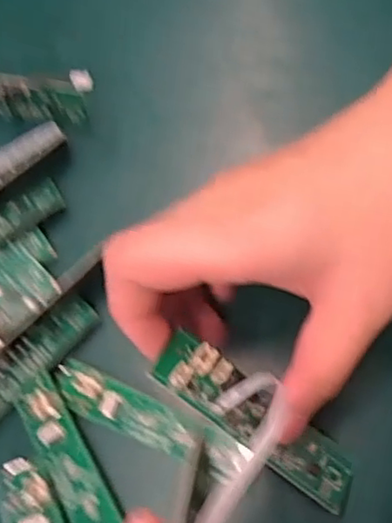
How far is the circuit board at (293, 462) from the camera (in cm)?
21.6
